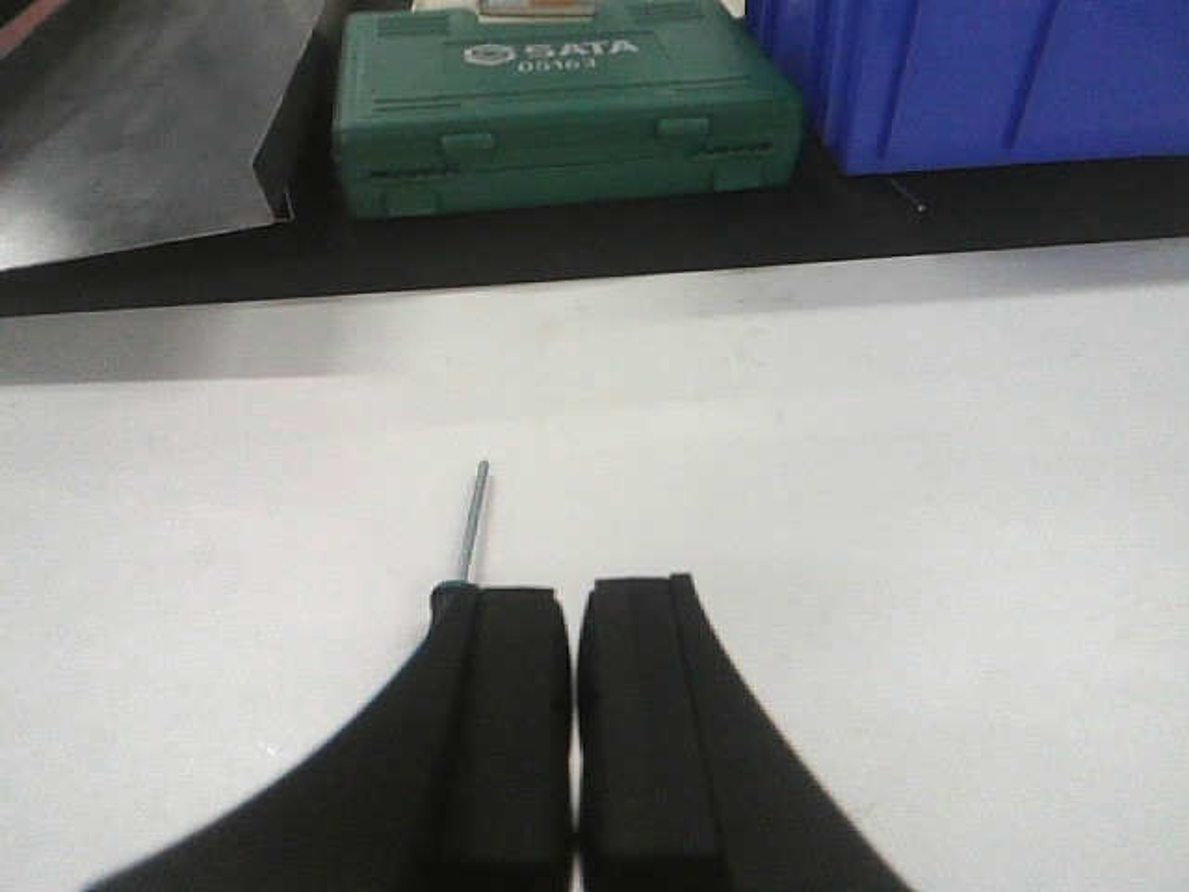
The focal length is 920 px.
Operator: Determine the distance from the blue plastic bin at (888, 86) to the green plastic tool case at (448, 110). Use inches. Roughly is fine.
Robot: approx. 12 inches
